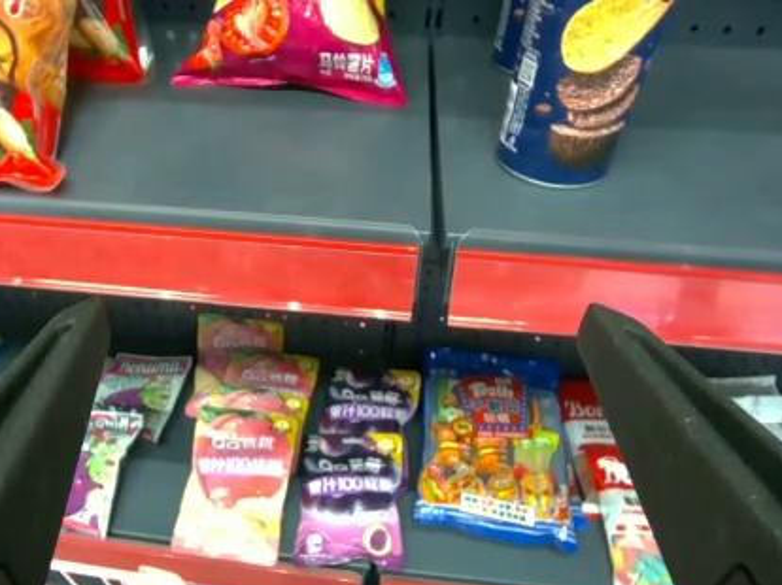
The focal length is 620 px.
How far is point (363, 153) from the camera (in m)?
0.394
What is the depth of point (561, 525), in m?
0.633
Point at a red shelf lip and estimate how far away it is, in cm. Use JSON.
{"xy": [199, 265], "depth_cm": 34.3}
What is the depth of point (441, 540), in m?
0.643
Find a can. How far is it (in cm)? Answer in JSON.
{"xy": [590, 38], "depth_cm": 31.2}
